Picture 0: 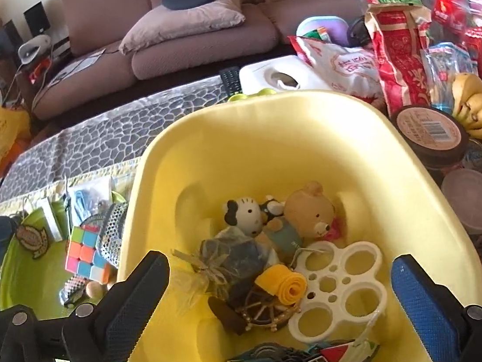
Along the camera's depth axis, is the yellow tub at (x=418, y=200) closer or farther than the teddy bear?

closer

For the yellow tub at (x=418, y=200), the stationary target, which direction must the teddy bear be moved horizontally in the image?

right

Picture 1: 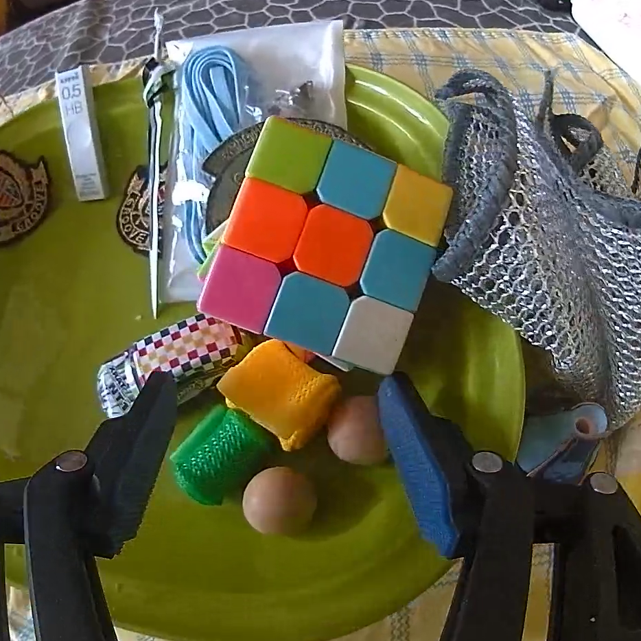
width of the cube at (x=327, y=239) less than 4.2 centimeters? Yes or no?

no

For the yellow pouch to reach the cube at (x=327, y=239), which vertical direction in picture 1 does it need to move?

up

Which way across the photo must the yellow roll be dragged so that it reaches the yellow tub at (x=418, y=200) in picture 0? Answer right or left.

right

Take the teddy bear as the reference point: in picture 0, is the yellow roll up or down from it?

down

